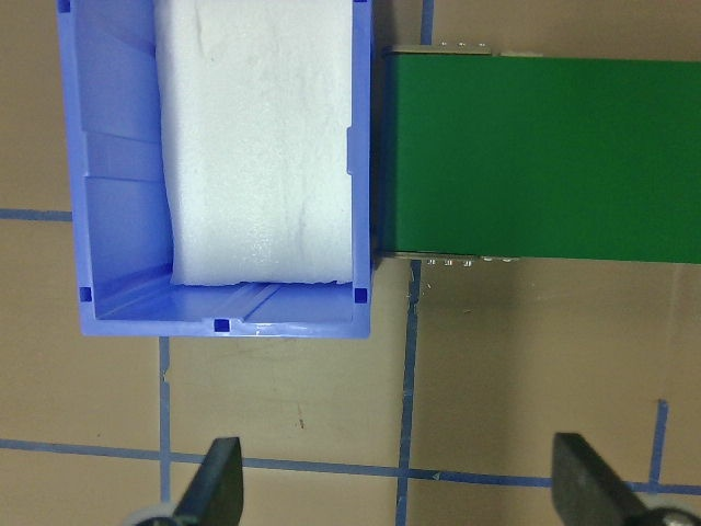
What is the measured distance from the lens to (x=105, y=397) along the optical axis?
509 millimetres

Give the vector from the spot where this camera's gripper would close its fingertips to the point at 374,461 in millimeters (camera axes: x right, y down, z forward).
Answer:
(8, 137, 340)

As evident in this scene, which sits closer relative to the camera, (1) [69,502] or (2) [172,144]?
(2) [172,144]

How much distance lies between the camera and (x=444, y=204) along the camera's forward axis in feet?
1.287

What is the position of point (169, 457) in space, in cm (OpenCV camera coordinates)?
(-18.6, 19.5, 51.4)

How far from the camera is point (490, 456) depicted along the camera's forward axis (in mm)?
492

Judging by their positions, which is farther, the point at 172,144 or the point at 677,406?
the point at 677,406

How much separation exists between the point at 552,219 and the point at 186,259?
1.012 ft

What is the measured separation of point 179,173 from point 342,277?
168mm

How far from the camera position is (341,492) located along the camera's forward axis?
507mm

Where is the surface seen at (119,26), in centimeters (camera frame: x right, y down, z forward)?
(-17.5, -17.9, 38.0)

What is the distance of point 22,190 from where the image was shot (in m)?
0.484

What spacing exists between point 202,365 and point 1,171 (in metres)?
0.266

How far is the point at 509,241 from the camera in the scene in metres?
0.392

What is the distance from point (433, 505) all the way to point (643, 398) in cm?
22.6

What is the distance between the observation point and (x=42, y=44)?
1.519 feet

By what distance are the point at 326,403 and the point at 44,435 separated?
0.295 metres

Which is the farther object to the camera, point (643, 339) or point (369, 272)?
point (643, 339)

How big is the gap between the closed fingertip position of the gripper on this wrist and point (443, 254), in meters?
0.253

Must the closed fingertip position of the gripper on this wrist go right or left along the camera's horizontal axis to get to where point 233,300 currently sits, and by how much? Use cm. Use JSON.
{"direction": "left", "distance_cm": 10.6}

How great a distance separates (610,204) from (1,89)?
54.3cm

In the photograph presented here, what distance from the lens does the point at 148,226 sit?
1.388ft

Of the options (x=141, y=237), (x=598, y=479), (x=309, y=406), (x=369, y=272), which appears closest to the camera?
(x=598, y=479)

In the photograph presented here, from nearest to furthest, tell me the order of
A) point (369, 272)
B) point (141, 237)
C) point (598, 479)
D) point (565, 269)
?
1. point (598, 479)
2. point (369, 272)
3. point (141, 237)
4. point (565, 269)

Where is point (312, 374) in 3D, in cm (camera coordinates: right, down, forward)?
(-3.9, 10.6, 49.2)

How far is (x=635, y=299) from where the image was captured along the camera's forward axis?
1.521 feet

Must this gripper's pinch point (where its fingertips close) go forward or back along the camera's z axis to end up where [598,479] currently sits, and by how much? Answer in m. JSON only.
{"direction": "back", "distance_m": 0.043}
